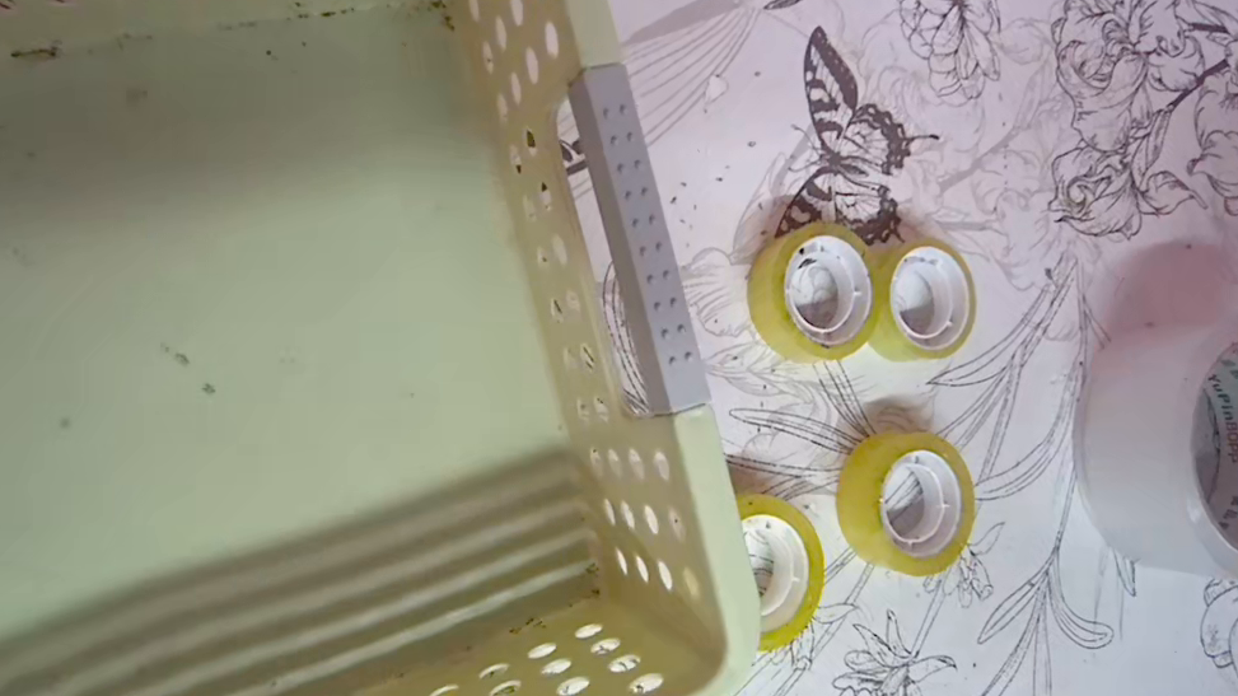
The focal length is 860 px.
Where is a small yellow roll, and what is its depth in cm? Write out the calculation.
Position in the image: (909, 507)
Edge pixels: (839, 484), (975, 518)
Apparent size = √((975 - 839)² + (518 - 484)²) = 140 px
Physical size ≈ 5.2 cm
Depth = focal length · physical size / apparent size = 860 · 5.2 / 140 = 31.9 cm
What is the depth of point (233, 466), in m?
0.244
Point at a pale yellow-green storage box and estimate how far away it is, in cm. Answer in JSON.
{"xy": [18, 205], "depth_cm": 22.9}
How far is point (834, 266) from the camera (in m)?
0.314
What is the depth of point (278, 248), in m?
0.252
